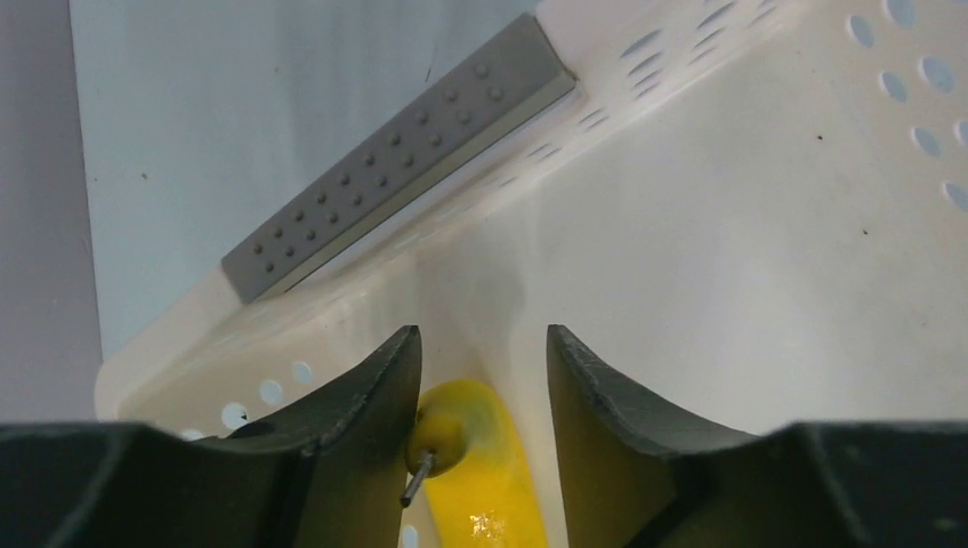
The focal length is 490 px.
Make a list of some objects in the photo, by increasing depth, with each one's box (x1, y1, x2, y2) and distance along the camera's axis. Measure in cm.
white plastic basket: [97, 0, 968, 546], 14.5 cm
yellow fruit: [405, 379, 548, 548], 16.1 cm

